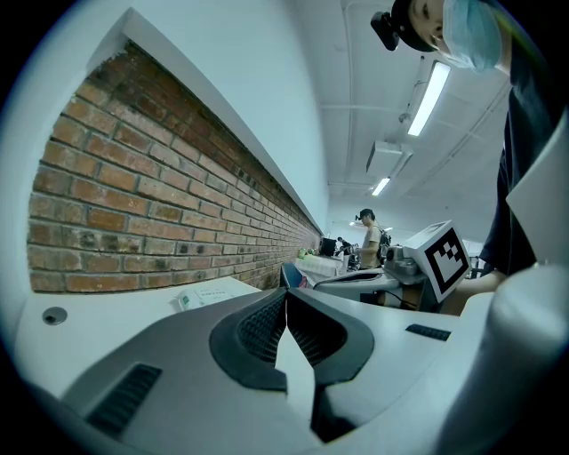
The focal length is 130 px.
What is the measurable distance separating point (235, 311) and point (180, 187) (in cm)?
50.9

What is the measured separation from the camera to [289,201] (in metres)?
1.443

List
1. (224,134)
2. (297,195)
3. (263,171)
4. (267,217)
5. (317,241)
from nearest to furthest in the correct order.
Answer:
(224,134) < (263,171) < (267,217) < (297,195) < (317,241)

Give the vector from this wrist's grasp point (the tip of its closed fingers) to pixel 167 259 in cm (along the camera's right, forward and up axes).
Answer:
(-42.0, 27.3, -7.4)

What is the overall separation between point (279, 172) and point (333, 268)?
1589 millimetres

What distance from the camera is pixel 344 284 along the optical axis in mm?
145

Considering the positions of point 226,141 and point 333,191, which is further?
point 333,191

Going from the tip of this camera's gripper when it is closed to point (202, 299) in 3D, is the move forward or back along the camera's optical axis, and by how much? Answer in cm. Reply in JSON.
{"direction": "forward", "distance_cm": 21.0}

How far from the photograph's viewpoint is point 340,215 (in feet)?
16.109

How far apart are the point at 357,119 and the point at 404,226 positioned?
14.158 ft

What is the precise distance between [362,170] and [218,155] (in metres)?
3.809

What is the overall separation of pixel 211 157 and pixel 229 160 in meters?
0.114

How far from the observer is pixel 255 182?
2.736 ft

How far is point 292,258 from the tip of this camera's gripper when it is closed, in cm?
179.7

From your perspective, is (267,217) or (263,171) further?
(267,217)

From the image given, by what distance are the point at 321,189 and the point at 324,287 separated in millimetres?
2689

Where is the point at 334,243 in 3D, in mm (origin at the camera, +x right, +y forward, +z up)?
(1431, 3633, -560)

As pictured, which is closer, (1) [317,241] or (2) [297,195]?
(2) [297,195]

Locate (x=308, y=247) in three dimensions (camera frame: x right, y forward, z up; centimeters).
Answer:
(54.0, 294.6, -52.2)

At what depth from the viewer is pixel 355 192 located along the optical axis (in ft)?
14.438

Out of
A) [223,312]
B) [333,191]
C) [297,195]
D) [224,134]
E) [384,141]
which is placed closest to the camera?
[223,312]

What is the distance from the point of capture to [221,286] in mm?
560

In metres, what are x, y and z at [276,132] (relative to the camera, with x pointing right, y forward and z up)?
(-0.039, 0.678, 0.518)

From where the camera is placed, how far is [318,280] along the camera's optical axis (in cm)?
192.5

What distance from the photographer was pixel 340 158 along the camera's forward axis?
298.7 centimetres

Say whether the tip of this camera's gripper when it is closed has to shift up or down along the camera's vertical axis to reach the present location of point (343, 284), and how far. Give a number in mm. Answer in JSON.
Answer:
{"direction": "down", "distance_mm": 20}

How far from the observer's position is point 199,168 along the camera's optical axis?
0.462 m
